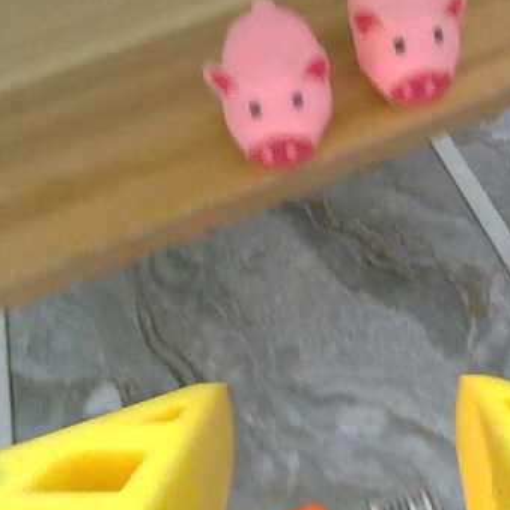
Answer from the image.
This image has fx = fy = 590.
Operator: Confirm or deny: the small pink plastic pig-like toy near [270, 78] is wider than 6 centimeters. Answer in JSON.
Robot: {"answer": false}
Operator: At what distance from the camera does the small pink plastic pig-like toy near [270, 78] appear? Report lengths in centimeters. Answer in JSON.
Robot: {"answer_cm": 15.3}
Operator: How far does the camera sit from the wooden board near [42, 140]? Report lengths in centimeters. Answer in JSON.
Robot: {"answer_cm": 18.7}
